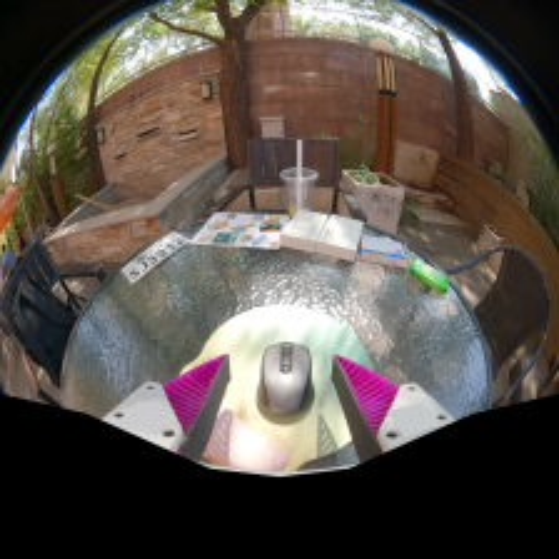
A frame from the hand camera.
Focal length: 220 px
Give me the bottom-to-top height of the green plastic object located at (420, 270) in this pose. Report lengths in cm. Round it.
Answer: Its top is 2 cm up.
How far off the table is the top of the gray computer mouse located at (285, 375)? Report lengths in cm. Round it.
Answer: It reaches 4 cm.
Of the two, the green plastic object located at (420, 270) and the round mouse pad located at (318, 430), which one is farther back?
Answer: My answer is the green plastic object.
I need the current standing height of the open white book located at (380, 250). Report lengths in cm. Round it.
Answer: Its top is 2 cm up.
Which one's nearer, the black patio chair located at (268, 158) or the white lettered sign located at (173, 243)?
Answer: The white lettered sign, I think.
